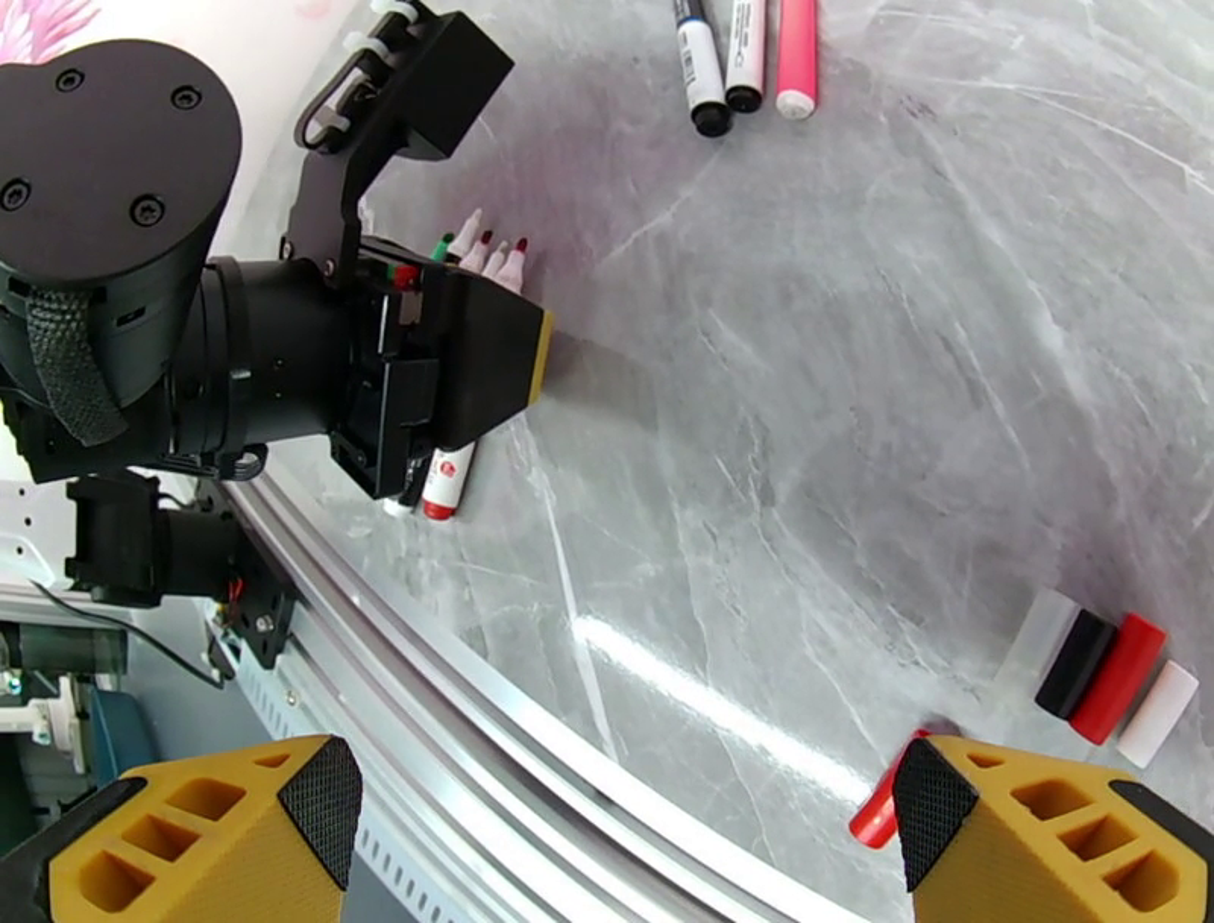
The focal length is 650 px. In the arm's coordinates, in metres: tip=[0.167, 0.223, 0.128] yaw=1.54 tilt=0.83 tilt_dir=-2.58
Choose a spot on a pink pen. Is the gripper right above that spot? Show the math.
Pink pen: at (803, 81)
Going straight down, the gripper lands at: (828, 672)
Gap right in the picture: about 0.017 m (as if seen from straight overhead; perspective puts the point's pixel left of the landing spot)
Gap up in the picture: about 0.216 m
Picture right, in the arm's axes = (cos(yaw), sin(yaw)) = (cos(1.54), sin(1.54)) = (0.031, 1.000)
Picture up, in the arm's axes = (-sin(yaw), cos(yaw)) = (-1.000, 0.031)
Move = gap right * picture right + gap up * picture up = 0.017 * (0.031, 1.000) + 0.216 * (-1.000, 0.031) = (-0.215, 0.024) m
New position = tip + move = (0.167, 0.223) + (-0.215, 0.024) = (-0.048, 0.247) m
Length of the move = sqrt((-0.215)^2 + 0.024^2) = 0.216 m
Lined up (within 0.02 m)? 0.216 >= 0.02, so no
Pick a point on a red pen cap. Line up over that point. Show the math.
Red pen cap: at (1140, 642)
Going straight down, the gripper lands at: (828, 672)
Gap right in the picture: about 0.104 m
Gap up in the picture: about 0.004 m
Picture right, in the arm's axes = (cos(yaw), sin(yaw)) = (cos(1.54), sin(1.54)) = (0.031, 1.000)
Picture up, in the arm's axes = (-sin(yaw), cos(yaw)) = (-1.000, 0.031)
Move = gap right * picture right + gap up * picture up = 0.104 * (0.031, 1.000) + 0.004 * (-1.000, 0.031) = (-0.001, 0.104) m
New position = tip + move = (0.167, 0.223) + (-0.001, 0.104) = (0.166, 0.327) m
Length of the move = sqrt((-0.001)^2 + 0.104^2) = 0.104 m
Lined up before the move (within 0.02 m)? 0.104 >= 0.02, so no
